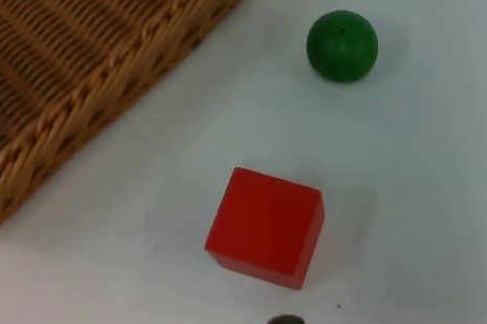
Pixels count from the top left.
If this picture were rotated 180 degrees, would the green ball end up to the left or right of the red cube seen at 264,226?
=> left
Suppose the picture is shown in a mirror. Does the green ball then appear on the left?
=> yes
